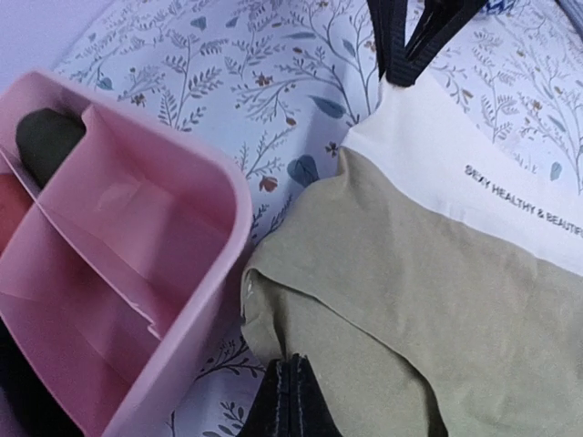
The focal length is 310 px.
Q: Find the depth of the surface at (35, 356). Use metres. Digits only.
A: 0.101
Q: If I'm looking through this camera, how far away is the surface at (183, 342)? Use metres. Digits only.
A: 0.087
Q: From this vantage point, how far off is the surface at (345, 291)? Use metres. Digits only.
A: 0.145
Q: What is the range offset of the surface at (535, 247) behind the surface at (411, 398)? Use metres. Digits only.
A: 0.032
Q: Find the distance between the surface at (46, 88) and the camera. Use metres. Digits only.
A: 0.164
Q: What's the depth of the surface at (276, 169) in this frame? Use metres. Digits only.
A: 0.200
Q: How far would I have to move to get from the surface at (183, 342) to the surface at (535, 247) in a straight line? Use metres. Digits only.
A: 0.209
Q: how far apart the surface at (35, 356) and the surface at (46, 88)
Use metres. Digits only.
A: 0.178
